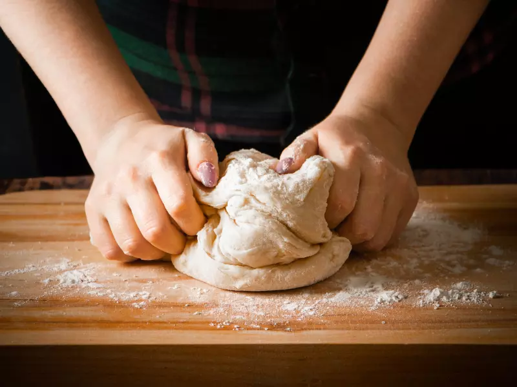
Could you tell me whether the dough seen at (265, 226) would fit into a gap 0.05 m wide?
no
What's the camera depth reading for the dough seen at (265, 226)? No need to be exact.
roughly 0.57 m
